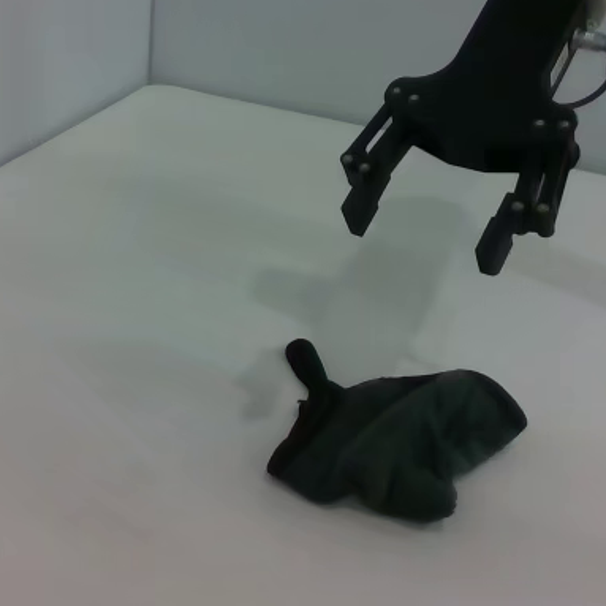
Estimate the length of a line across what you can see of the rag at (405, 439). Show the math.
True size ≈ 10.0 cm
Edge pixels: (296, 419), (492, 455)
Apparent size = √((492 - 296)² + (455 - 419)²) = 199 px
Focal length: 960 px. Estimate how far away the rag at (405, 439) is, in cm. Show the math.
Depth = focal length · true size / apparent size = 960 · 10.0 / 199 = 48.2 cm
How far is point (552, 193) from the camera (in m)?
0.441
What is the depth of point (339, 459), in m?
0.452
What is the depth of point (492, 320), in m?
0.627
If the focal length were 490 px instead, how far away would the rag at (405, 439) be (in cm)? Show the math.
Depth = focal length · true size / apparent size = 490 · 10.0 / 199 = 24.6 cm
